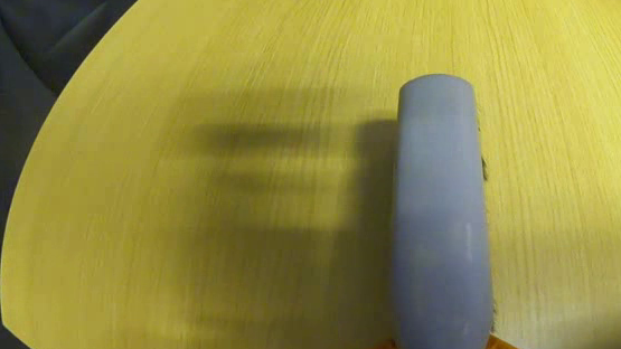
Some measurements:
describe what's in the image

A smooth grey-blue object with a rounded end lies on a pale yellowish wood-grain table, casting soft shadows to its left.

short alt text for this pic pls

Grey-blue object on a wood-grain table

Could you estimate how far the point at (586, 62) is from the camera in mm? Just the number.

209

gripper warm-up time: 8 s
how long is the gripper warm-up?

8 s

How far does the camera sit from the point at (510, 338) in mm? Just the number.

136

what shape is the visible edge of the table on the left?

curved, like an arc

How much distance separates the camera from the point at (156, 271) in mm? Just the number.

207

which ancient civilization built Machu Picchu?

the Inca

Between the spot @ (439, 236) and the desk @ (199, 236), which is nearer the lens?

spot @ (439, 236)

